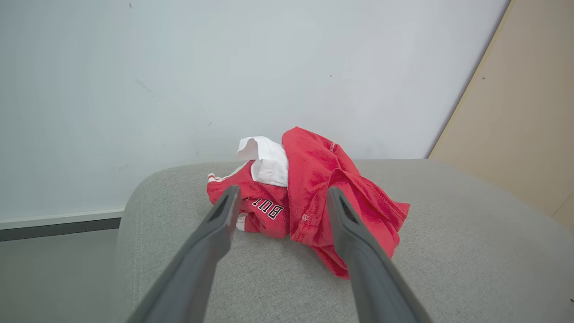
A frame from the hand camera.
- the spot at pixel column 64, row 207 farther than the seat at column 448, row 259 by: 27 cm
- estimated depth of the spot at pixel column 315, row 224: 23 cm
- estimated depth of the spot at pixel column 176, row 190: 34 cm
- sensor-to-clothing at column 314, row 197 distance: 23 cm
